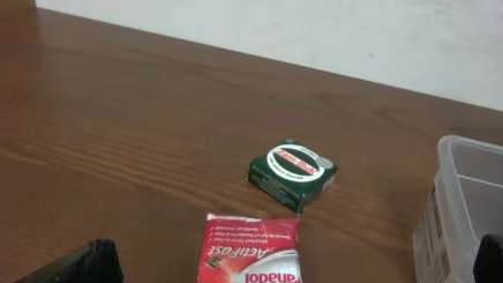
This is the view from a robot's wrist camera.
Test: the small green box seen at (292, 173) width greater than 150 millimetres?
no

